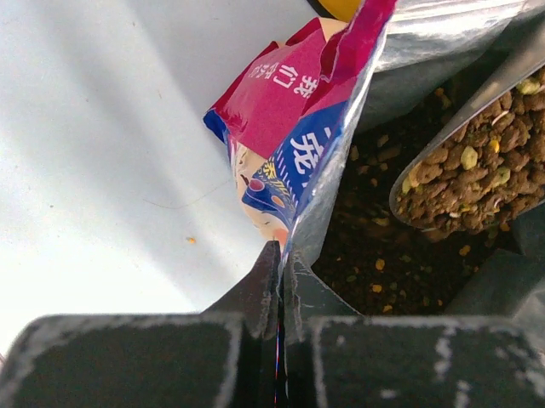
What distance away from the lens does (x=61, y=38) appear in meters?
0.351

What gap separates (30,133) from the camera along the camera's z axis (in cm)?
36.8

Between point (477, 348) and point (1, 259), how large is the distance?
1.562ft

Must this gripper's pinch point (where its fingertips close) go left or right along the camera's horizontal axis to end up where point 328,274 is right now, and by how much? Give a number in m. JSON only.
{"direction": "right", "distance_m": 0.048}

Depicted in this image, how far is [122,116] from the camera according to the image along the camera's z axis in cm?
37.0

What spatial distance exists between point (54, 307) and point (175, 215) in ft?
0.560

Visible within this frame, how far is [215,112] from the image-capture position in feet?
1.160

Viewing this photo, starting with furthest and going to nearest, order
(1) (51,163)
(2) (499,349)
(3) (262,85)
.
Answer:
(1) (51,163) → (3) (262,85) → (2) (499,349)

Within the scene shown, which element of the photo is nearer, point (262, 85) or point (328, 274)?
point (262, 85)

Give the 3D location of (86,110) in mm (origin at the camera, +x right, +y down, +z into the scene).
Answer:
(-182, -92, 366)

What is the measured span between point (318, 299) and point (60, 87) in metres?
0.374

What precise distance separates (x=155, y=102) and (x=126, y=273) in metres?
0.186

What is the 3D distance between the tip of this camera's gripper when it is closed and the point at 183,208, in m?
0.264

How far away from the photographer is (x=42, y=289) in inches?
15.93

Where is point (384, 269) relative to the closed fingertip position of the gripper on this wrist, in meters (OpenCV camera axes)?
(0.102, 0.043, 0.191)

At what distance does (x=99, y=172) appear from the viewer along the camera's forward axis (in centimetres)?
38.0

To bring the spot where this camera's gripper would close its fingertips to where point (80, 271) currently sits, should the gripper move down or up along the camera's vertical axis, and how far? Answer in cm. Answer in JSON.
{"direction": "down", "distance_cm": 5.5}

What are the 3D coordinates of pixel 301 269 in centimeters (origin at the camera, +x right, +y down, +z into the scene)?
(0.9, 1.9, 10.8)

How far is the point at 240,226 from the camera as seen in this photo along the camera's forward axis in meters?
0.402

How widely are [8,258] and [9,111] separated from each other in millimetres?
153

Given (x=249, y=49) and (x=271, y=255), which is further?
(x=249, y=49)

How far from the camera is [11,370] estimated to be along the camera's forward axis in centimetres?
3.2

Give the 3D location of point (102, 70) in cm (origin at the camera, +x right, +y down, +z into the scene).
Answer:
(-16.4, -12.9, 35.9)

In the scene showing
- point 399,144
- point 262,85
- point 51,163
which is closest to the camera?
point 262,85

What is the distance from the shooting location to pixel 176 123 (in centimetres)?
37.4

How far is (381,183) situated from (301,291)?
26.9cm

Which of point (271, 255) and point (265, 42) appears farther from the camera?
point (265, 42)
